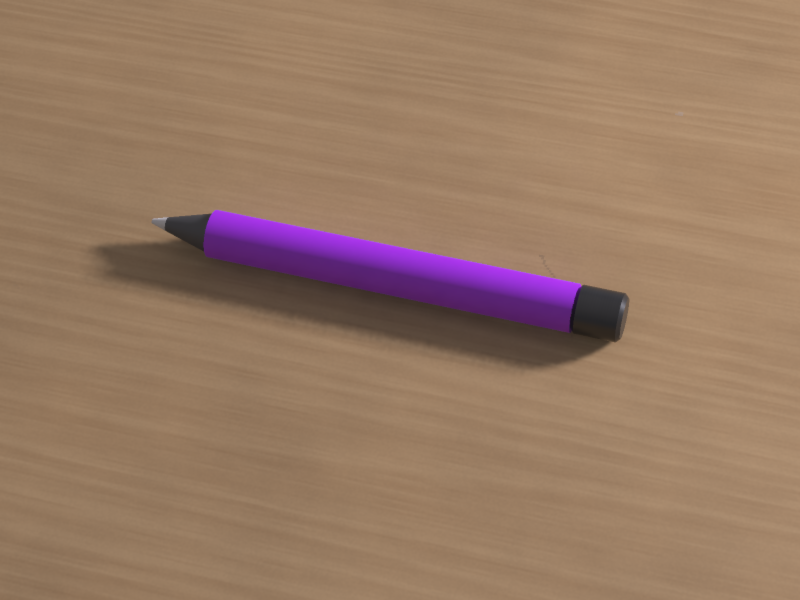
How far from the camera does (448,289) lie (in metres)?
0.49

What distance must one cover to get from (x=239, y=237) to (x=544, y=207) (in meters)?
0.08

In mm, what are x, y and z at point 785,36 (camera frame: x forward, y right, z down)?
(547, 107, -73)

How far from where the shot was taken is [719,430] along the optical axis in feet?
1.55

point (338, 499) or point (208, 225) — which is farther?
point (208, 225)

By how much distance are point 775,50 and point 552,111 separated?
6.5 centimetres

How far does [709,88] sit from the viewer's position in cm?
53.8

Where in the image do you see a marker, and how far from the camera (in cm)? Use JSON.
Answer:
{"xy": [405, 273], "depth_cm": 49.3}

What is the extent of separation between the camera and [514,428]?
1.567 feet

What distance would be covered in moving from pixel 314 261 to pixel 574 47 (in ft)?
0.35

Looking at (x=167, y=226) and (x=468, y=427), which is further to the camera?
(x=167, y=226)

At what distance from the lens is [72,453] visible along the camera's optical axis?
48.1 centimetres

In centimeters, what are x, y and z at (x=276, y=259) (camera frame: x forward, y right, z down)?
(50.1, -3.1, -1.0)

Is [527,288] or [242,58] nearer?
[527,288]

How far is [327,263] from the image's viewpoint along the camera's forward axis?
0.50 metres

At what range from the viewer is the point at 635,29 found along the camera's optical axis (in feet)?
1.81

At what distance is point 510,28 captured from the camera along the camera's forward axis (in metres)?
0.56

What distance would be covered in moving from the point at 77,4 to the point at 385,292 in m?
0.14
